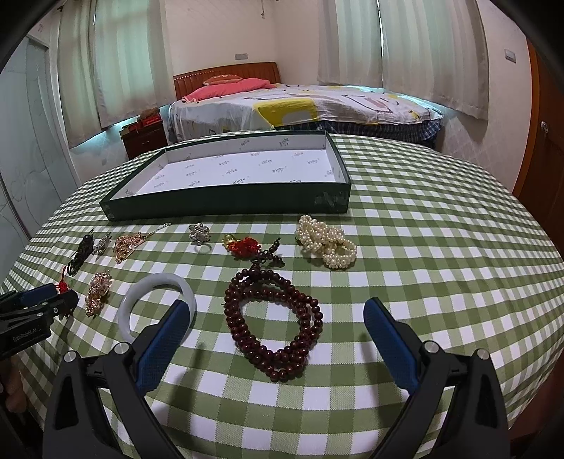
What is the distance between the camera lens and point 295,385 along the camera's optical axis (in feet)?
0.33

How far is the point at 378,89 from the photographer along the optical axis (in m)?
1.33

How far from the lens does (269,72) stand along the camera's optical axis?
87.01 inches

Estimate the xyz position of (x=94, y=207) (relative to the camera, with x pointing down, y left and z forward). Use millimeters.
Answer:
(-68, 354, 309)

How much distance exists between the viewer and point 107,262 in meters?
0.19

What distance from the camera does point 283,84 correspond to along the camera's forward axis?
2186 mm

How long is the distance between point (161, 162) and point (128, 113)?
86.92 inches

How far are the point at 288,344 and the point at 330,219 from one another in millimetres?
131

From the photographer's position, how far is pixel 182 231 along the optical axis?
8.50 inches

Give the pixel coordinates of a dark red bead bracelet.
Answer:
[271,318]

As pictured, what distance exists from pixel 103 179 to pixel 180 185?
38.3 cm

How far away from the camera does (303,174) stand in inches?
11.14

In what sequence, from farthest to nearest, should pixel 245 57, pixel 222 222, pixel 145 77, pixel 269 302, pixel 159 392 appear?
pixel 245 57
pixel 145 77
pixel 222 222
pixel 269 302
pixel 159 392

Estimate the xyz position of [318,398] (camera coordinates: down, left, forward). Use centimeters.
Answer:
(8.4, -2.3, 9.3)

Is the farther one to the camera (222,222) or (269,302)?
(222,222)

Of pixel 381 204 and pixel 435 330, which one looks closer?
pixel 435 330

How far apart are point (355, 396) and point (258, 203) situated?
0.19 metres

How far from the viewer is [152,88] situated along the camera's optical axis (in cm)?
161.2

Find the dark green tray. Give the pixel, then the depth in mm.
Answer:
[226,205], 221 mm

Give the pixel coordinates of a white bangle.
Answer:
[155,282]
